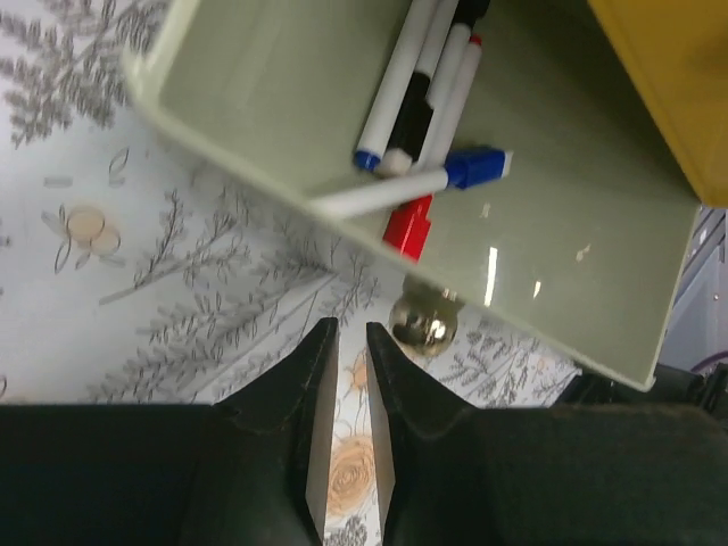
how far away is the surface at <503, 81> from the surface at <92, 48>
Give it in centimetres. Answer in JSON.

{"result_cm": 16.4}

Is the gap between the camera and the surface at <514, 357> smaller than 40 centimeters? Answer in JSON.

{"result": true}

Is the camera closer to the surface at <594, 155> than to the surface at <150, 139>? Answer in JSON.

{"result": false}

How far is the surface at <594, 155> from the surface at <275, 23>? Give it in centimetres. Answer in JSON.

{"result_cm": 15.6}

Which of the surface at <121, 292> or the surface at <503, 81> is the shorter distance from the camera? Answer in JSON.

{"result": "surface at <121, 292>"}

